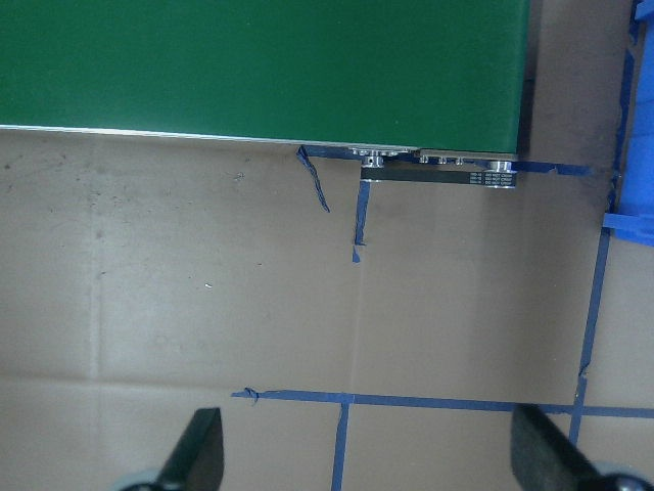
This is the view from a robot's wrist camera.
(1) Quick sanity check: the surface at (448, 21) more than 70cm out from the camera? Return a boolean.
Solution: false
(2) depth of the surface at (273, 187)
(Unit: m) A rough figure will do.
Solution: 0.45m
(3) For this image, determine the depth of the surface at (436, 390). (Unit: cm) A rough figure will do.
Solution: 48cm
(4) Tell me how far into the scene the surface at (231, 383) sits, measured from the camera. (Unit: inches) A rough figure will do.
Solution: 18in
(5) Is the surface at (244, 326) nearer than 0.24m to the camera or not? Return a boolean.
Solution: false
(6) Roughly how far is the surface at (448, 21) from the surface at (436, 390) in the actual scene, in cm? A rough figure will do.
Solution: 34cm
